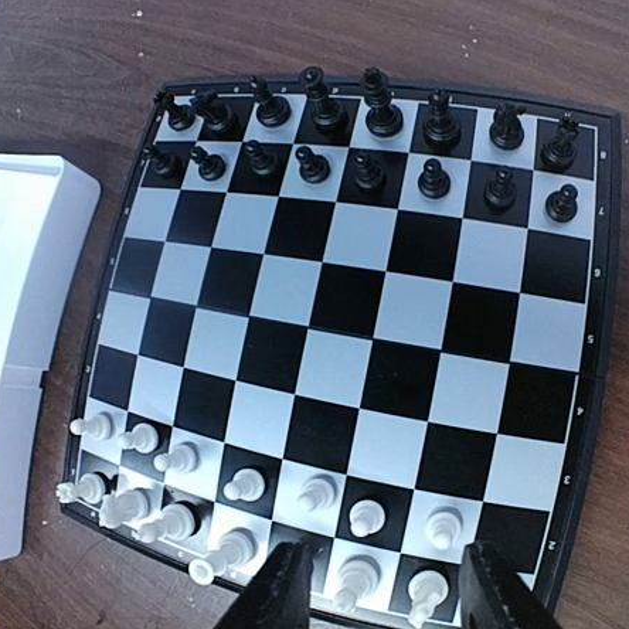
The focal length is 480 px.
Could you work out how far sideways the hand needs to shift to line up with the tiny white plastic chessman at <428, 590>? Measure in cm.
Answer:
2.1 cm to the right to line up with the tiny white plastic chessman at <428, 590>.
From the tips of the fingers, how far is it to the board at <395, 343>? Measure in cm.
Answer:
Approximately 13.3 cm.
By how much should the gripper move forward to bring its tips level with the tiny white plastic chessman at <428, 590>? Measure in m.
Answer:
Roughly 0.059 m.
